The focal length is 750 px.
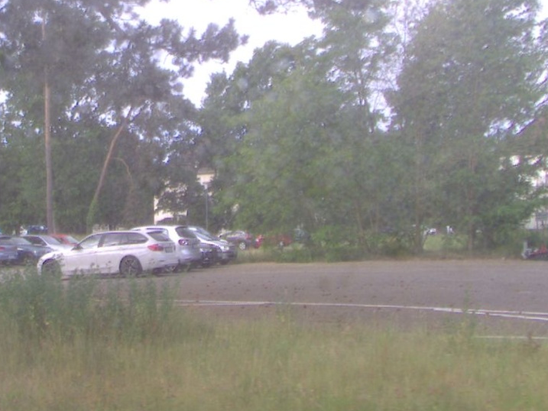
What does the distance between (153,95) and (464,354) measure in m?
10.0

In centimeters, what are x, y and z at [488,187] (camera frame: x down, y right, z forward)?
(-54, 705, 2826)

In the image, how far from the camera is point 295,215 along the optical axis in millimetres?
30346

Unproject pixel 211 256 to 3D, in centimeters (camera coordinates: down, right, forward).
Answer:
(173, -223, 2710)

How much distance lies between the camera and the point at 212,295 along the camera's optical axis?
45.5 feet

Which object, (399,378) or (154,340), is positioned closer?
(399,378)

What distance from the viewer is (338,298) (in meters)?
12.9

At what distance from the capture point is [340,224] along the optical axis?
3106 cm

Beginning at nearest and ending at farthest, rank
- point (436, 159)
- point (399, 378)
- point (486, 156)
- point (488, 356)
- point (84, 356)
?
point (399, 378) → point (84, 356) → point (488, 356) → point (486, 156) → point (436, 159)

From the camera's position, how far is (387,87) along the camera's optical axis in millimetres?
28392

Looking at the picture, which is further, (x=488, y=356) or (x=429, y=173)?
(x=429, y=173)

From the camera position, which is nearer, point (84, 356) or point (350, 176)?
point (84, 356)

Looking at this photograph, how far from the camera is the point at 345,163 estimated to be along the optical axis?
3025 centimetres

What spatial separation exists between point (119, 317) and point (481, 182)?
22.4 m

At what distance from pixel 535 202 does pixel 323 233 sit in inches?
261

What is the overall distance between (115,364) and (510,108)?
2240 cm

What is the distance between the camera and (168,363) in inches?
249

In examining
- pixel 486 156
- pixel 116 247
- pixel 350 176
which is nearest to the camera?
pixel 116 247

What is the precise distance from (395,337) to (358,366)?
2.06 m

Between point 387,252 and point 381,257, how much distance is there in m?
0.87

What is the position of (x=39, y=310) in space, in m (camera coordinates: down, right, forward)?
(0.98, -2.25, 6.99)

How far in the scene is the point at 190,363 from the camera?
620 centimetres

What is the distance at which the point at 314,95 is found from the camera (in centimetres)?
2966
